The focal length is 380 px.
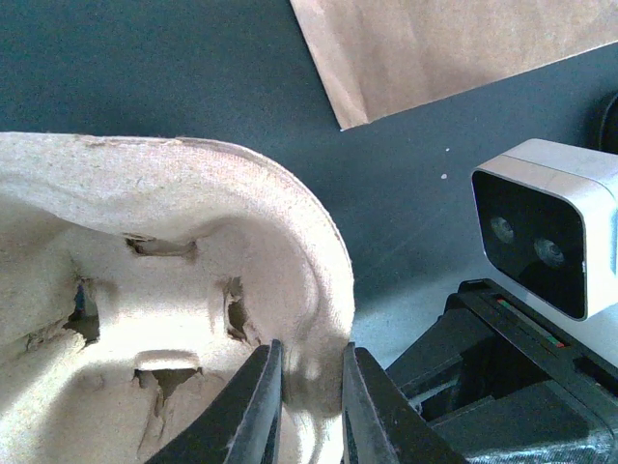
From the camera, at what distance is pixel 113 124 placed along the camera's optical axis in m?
0.162

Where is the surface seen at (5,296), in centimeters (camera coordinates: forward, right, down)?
(9.0, -7.3, 1.5)

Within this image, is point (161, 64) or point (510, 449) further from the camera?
point (161, 64)

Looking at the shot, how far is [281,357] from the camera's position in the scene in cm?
9.2

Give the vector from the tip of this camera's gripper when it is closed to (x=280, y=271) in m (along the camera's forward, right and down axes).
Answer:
(0.001, -0.008, -0.024)

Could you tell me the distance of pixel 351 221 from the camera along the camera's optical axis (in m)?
0.216

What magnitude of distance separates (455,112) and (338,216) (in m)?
0.106

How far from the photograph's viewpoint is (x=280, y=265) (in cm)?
9.6

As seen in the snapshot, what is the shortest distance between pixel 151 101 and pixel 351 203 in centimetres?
11.4

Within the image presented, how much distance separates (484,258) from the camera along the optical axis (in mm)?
263

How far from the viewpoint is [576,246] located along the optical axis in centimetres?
9.6

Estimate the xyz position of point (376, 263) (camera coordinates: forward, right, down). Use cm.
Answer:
(22.6, 3.9, 1.7)

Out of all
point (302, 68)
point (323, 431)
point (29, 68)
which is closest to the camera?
point (323, 431)

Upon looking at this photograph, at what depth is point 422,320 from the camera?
0.803 feet

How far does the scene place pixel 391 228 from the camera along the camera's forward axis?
0.747ft

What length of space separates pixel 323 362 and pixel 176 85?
5.64 inches

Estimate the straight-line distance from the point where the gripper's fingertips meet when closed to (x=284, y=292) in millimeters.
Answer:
20

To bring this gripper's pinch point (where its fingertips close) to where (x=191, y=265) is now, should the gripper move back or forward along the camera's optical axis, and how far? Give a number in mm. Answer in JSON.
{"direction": "forward", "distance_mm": 22}

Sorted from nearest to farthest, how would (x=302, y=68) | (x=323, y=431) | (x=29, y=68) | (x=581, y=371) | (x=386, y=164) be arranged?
(x=323, y=431), (x=581, y=371), (x=29, y=68), (x=302, y=68), (x=386, y=164)

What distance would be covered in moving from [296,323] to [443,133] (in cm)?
19.1

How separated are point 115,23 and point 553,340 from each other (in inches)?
8.26

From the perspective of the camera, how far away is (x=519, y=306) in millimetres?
146

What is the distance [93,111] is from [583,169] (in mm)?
177

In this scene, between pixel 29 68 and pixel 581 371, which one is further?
pixel 29 68

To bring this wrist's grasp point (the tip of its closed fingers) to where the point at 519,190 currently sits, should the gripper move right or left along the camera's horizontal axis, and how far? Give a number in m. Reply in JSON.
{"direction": "right", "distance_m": 0.059}

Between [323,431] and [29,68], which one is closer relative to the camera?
[323,431]

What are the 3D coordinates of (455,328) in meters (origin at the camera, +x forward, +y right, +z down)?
(0.134, 0.052, 0.033)
